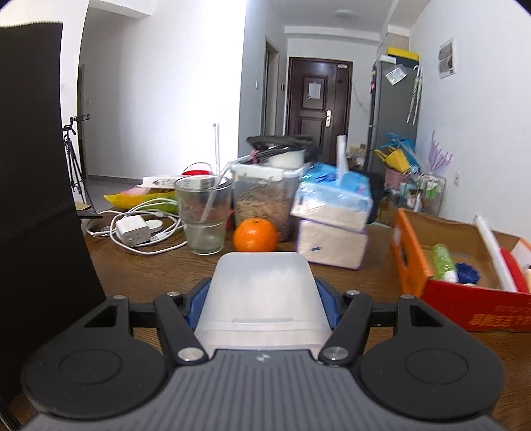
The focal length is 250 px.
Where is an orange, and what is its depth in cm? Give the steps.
Location: (255, 234)
Opposite edges: (233, 235), (277, 235)
Span in the image = 277 - 233 = 44 px
Real span ≈ 6.3 cm
Depth = focal length * real span / span in the image = 250 * 6.3 / 44 = 35.8 cm
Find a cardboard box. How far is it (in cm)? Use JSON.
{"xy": [463, 306], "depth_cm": 20.1}
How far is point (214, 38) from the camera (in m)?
2.112
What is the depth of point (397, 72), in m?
2.146
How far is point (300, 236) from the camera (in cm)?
34.8
